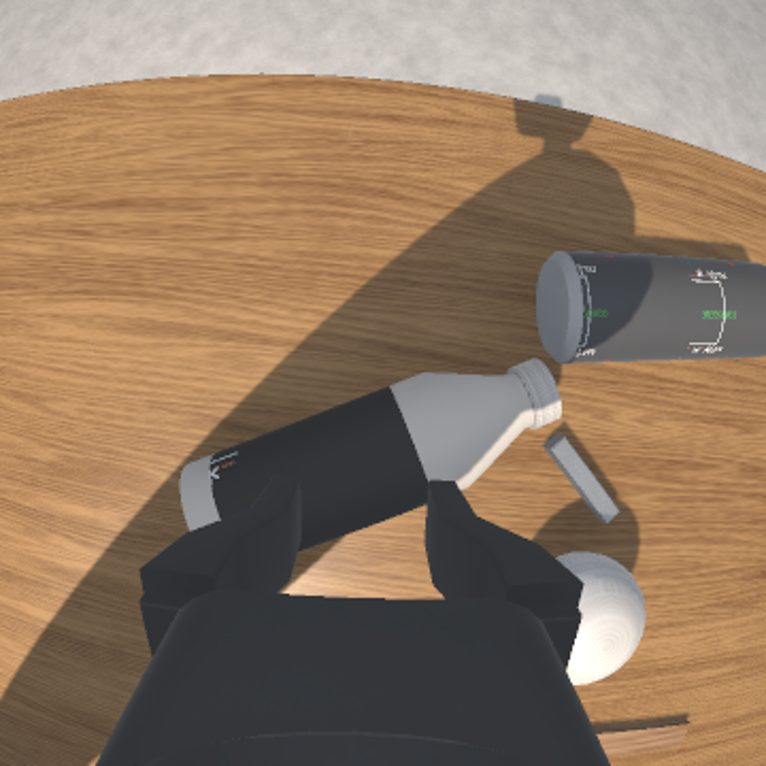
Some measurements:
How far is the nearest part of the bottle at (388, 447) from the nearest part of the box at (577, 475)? 1.7 centimetres
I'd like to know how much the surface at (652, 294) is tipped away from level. 3 deg
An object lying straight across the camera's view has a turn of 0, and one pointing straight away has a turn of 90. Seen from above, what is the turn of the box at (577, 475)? 50 deg
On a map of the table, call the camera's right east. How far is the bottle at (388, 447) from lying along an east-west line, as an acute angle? 21 deg
